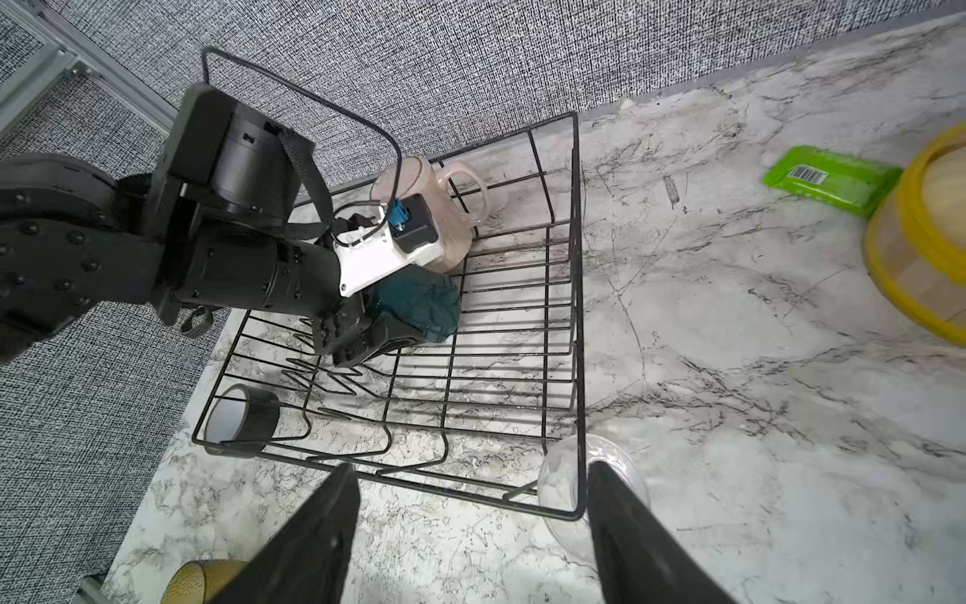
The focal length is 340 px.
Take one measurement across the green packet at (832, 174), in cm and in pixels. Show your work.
Real size ≈ 4.9 cm
Opposite edges: (824, 201), (839, 153)
Size in pixels = sqrt((839 - 824)^2 + (201 - 153)^2) = 50 px
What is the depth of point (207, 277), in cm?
19.5
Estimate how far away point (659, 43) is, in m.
0.435
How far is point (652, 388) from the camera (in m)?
0.312
